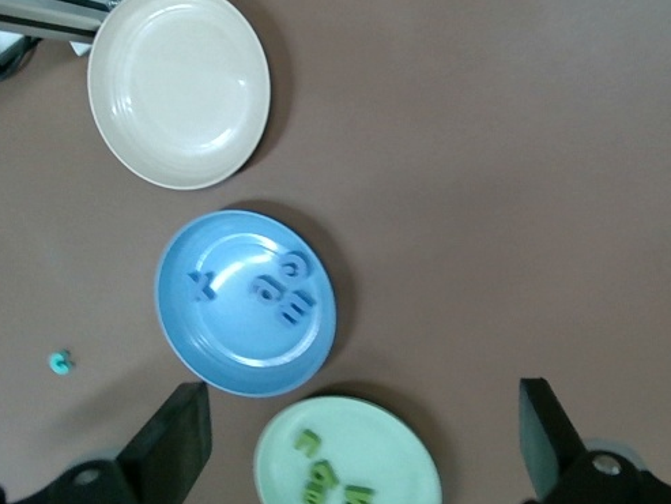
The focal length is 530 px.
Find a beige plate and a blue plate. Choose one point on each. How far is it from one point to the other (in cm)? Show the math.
Beige plate: at (178, 86), depth ≈ 52.7 cm
Blue plate: at (236, 352), depth ≈ 56.3 cm
Gap in the image plane ≈ 28.1 cm
Depth gap = 56.3 - 52.7 = 3.6 cm
Total distance = √(gap in the image plane² + depth gap²) = √(28.1² + 3.6²) = 28.3 cm
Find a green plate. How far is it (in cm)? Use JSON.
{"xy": [399, 466], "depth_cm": 54.6}
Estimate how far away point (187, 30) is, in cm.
51.2
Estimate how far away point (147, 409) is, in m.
0.609
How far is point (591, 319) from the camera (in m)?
0.489
